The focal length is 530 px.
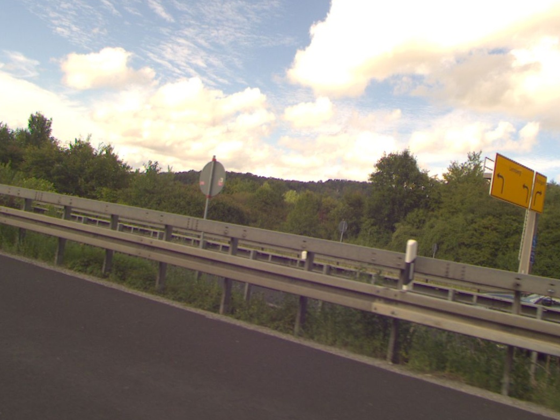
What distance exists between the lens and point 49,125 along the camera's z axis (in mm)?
78410

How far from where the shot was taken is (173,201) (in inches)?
1293

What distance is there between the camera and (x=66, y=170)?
41.3 metres

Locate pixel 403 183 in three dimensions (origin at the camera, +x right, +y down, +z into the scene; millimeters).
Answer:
(12240, -2513, 51775)

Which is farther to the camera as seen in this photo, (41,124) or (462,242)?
(41,124)

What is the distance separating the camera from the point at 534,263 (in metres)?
35.5

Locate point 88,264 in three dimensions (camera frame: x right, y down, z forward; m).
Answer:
(-3.38, 0.92, 9.59)

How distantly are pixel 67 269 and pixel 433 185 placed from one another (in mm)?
47118

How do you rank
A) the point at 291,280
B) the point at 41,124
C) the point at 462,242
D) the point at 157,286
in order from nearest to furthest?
the point at 291,280, the point at 157,286, the point at 462,242, the point at 41,124

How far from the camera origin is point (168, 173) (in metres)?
41.9

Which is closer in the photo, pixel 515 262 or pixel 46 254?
pixel 46 254

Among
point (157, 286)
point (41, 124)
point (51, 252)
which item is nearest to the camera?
point (157, 286)

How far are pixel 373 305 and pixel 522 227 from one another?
4029 cm

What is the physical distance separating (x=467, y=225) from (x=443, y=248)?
2872mm

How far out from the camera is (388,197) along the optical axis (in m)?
51.0

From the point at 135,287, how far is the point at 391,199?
44342mm

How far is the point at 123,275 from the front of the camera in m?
9.35

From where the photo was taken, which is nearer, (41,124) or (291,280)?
(291,280)

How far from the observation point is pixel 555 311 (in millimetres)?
7643

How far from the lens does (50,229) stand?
9.63m

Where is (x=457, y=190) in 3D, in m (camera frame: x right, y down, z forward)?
(16.63, -1.78, 48.63)

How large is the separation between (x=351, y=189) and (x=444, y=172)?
10.2m

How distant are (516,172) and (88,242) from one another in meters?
29.4
